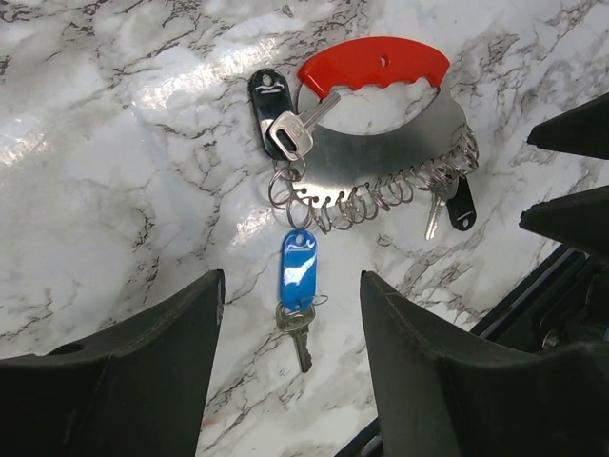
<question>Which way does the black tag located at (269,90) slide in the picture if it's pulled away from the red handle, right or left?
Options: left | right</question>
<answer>left</answer>
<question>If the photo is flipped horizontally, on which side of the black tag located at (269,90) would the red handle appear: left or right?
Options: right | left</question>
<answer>left</answer>
